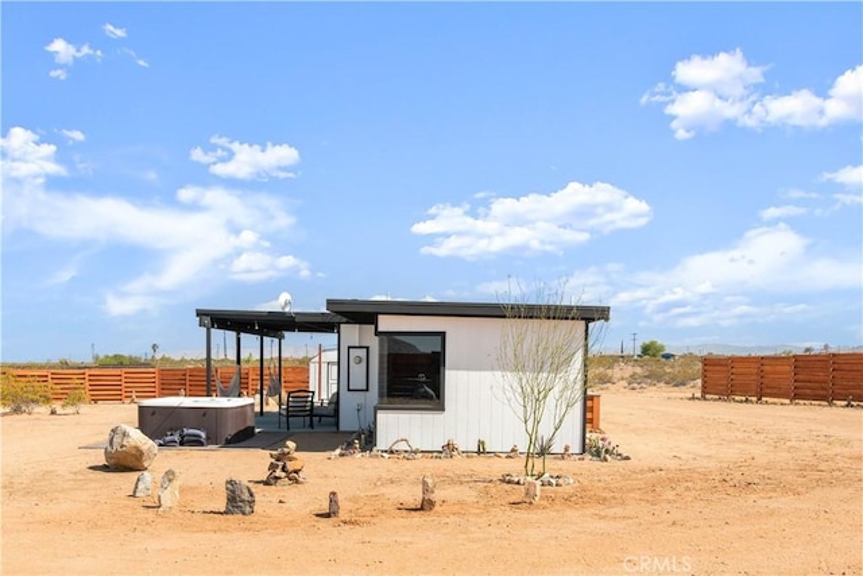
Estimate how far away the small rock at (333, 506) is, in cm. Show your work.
Endpoints: (334, 491), (334, 517)
Actual span ≈ 28.4 cm
Span in pixels = 517 − 491 = 26 px
Focal length ≈ 780 px
Depth = focal length × actual span / span in pixels = 780 × 28.4 / 26 = 852.0 cm
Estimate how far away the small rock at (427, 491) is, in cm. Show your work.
Endpoints: (429, 476), (427, 511)
Actual span ≈ 38.2 cm
Span in pixels = √((429 − 427)² + (511 − 476)²) = 35 px
Depth = focal length × actual span / span in pixels = 780 × 38.2 / 35 = 851.3 cm
